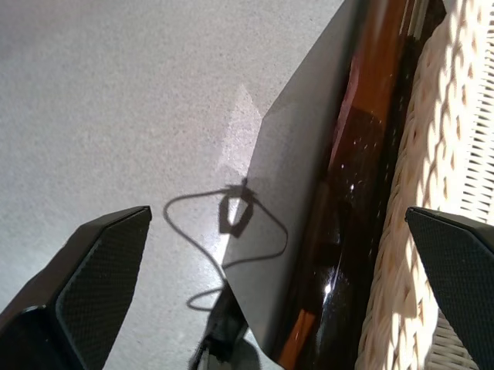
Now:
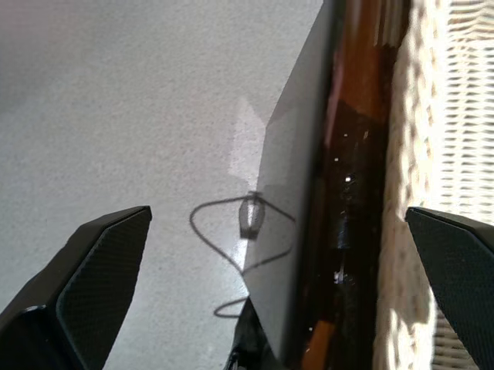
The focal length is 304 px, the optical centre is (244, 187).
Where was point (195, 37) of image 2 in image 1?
[201, 16]
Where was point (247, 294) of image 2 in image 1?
[222, 284]
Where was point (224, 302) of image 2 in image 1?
[199, 290]
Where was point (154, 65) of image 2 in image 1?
[155, 39]
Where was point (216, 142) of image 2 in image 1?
[210, 127]
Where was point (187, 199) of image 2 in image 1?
[174, 181]
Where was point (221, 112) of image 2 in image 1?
[218, 97]
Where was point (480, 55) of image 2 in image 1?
out of view
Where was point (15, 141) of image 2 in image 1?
out of view
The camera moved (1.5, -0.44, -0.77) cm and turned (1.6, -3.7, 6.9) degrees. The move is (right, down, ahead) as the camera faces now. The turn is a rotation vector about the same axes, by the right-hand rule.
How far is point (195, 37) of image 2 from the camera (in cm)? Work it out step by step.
Match in image 1: (201, 16)
Lens distortion: small
With the camera's turn undone = (201, 16) rotated by (-1.6, 3.7, -6.9) degrees = (202, 34)
Parallax in x = 202 - 195 = 7 px, too small to triangulate
Depth by eye: about 61.0 cm
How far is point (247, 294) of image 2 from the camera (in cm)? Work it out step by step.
Match in image 1: (222, 284)
Lens distortion: small
With the camera's turn undone = (222, 284) rotated by (-1.6, 3.7, -6.9) degrees = (254, 294)
Parallax in x = 254 - 247 = 7 px, too small to triangulate
Depth by eye: about 53.4 cm
